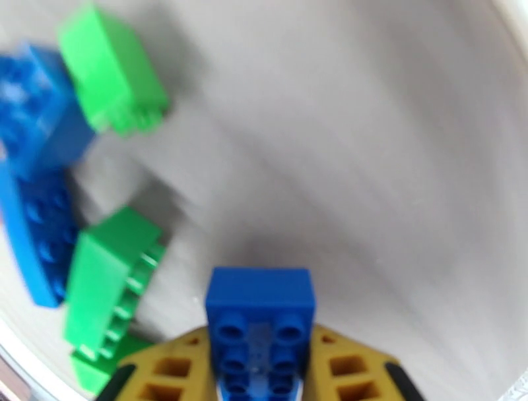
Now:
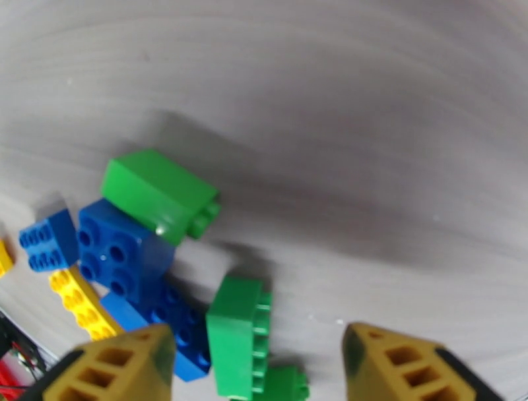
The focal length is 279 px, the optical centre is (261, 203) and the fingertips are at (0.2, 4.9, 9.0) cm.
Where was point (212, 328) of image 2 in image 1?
[82, 253]
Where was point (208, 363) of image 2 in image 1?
[63, 295]
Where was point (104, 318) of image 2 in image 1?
out of view
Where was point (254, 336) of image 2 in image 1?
[125, 287]
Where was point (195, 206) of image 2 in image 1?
[138, 94]
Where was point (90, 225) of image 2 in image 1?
[27, 65]
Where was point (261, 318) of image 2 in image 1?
[142, 271]
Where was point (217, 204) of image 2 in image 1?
[160, 116]
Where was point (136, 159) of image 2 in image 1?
[112, 23]
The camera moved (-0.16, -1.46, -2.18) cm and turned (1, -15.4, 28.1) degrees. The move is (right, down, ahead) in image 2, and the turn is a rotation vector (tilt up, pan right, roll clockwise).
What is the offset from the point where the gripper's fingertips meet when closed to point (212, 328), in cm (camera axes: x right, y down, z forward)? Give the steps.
In image 1: (82, 253)
Lens distortion: too large to triangulate
Estimated depth ≈ 10.4 cm
Right of the camera ≈ -2.0 cm
Down from the camera ≈ 5.2 cm
Offset = (right, down, depth) - fingertips = (-2.0, 5.2, 10.4) - (0.2, 4.9, 9.0) = (-2.2, 0.3, 1.4) cm
Would the fingertips close on that exact spot? maybe
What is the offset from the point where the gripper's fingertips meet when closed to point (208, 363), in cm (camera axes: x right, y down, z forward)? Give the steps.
In image 1: (63, 295)
Lens distortion: too large to triangulate
Estimated depth ≈ 11.7 cm
Right of the camera ≈ -2.6 cm
Down from the camera ≈ 7.9 cm
Offset = (right, down, depth) - fingertips = (-2.6, 7.9, 11.7) - (0.2, 4.9, 9.0) = (-2.8, 3.0, 2.7) cm
Would the fingertips close on that exact spot? no
